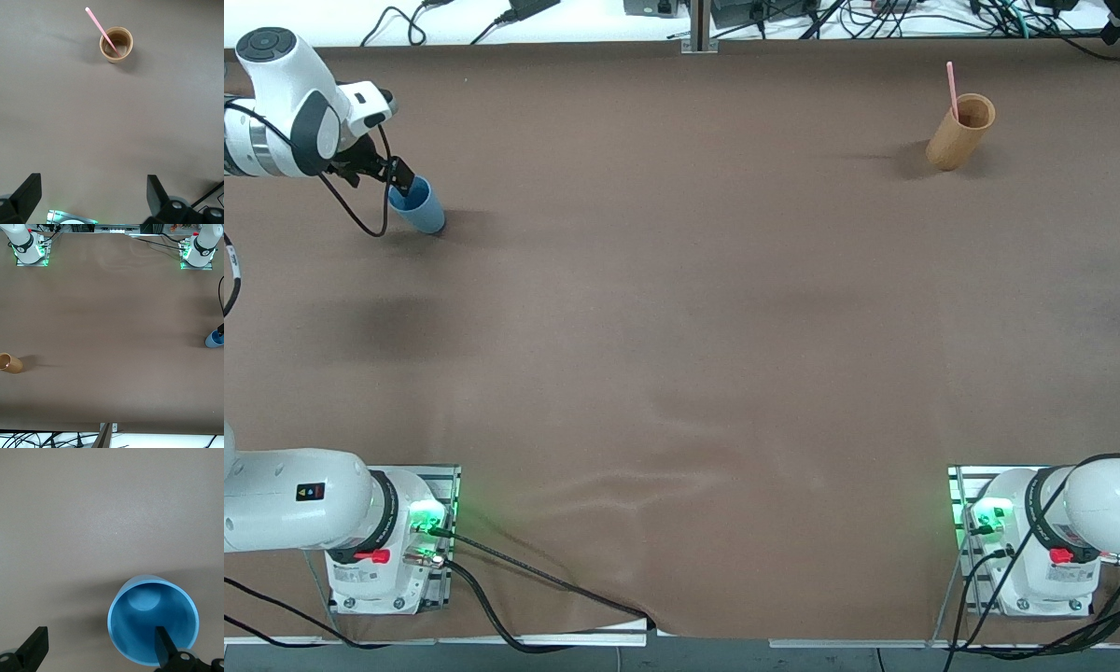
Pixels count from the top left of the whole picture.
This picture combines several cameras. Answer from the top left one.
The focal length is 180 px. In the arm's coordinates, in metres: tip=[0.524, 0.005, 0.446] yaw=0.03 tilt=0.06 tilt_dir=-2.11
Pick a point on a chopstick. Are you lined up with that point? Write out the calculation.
Chopstick: at (102, 31)
Spot straight below the gripper: (107, 108)
Gap right in the picture ≈ -0.004 m
Gap up in the picture ≈ 0.203 m
Picture right, in the arm's axes = (cos(yaw), sin(yaw)) = (cos(0.03), sin(0.03)) = (1.000, 0.030)
Picture up, in the arm's axes = (-sin(yaw), cos(yaw)) = (-0.030, 1.000)
Move = gap right × picture right + gap up × picture up = -0.004 × (1.000, 0.030) + 0.203 × (-0.030, 1.000) = (-0.010, 0.203) m
New position = tip + move = (0.524, 0.005) + (-0.010, 0.203) = (0.514, 0.208) m
Distance to move = √((-0.010)² + 0.203²) = 0.203 m
Lined up (within 0.02 m)? 0.203 ≥ 0.02, so no
